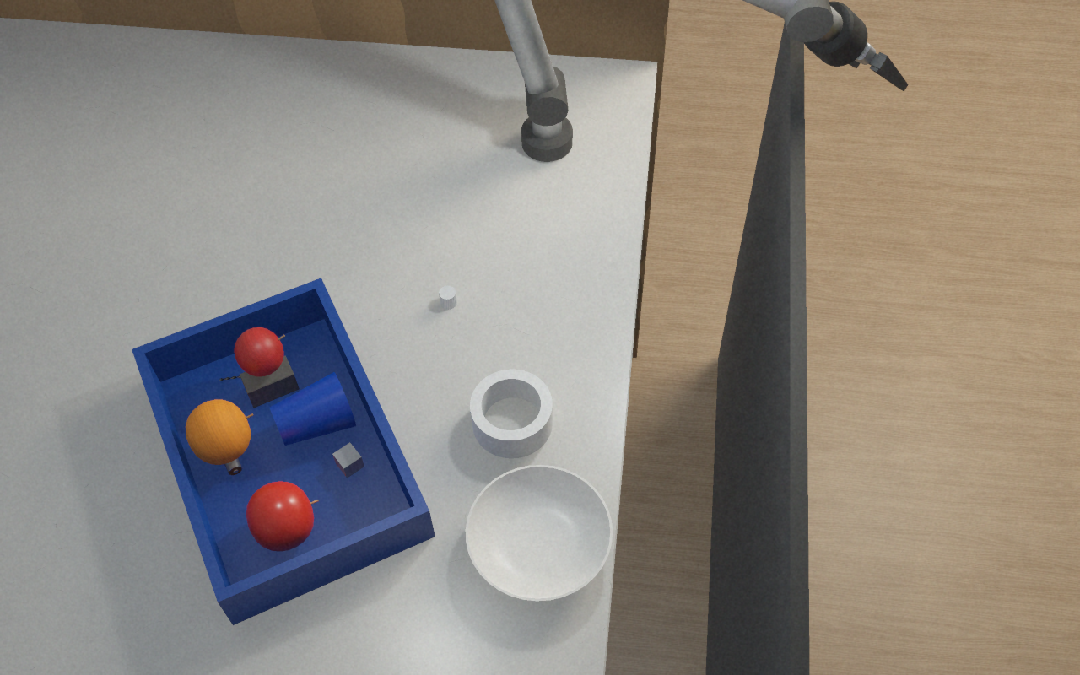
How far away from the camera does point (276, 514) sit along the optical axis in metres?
1.403

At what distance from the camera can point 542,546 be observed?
1459mm

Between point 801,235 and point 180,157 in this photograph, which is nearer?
point 801,235

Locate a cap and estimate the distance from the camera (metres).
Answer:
[448, 297], 1.642 metres

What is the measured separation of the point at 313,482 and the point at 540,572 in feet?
1.029

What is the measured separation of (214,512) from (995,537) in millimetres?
1622

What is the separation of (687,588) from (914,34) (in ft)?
5.643

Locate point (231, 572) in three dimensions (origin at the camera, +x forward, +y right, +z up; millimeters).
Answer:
(1449, -374, -285)

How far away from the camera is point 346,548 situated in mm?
1390

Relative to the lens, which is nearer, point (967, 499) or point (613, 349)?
point (613, 349)

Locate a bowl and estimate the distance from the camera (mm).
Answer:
(538, 532), 1469 mm

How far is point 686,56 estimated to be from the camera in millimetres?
3180

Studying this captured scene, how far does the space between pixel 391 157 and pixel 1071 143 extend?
195.6 centimetres

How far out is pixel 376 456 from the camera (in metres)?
1.533

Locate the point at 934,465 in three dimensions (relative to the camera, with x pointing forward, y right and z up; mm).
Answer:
(2501, 826, -268)

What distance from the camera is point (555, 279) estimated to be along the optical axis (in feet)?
5.531

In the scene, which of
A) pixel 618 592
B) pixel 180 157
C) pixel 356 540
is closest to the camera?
pixel 356 540

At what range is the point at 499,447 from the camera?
1.512 meters

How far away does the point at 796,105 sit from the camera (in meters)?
1.674
